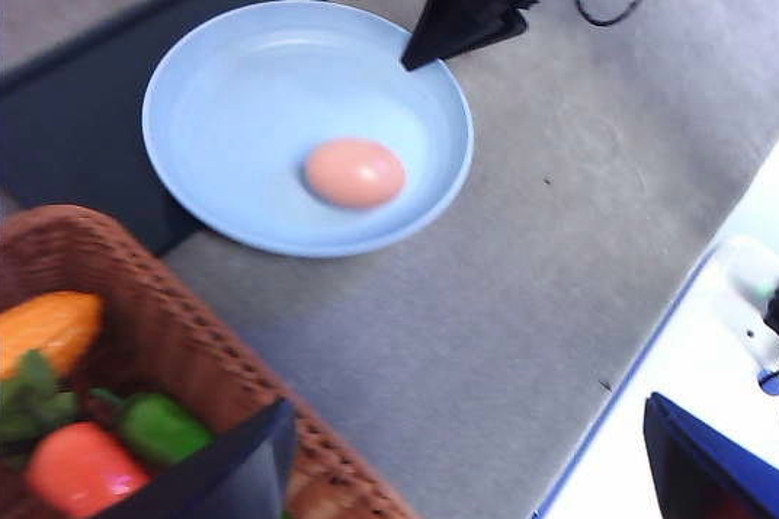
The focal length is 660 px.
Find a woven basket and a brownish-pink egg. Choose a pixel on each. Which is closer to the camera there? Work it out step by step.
Woven basket: pixel (156, 329), depth ≈ 34.9 cm
Brownish-pink egg: pixel (355, 173), depth ≈ 43.7 cm
Compare the depths: 34.9 < 43.7
Answer: woven basket
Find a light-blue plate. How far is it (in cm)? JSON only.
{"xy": [243, 95], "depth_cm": 47.6}
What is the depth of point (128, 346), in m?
0.367
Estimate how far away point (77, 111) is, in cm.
43.9
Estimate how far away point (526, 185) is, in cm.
51.3
